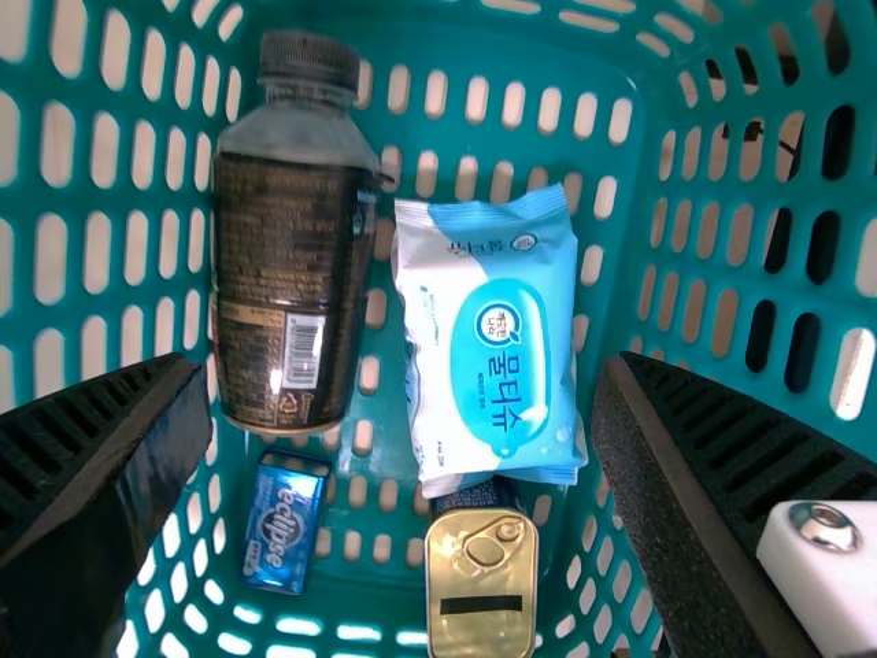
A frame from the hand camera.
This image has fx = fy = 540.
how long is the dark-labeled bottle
Physically, the dark-labeled bottle is about 16.4 cm in length.
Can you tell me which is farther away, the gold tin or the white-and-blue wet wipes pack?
Of the pair the gold tin and the white-and-blue wet wipes pack, the one farther out is the gold tin.
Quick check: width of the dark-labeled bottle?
Measured across, the dark-labeled bottle comes to 6.3 cm.
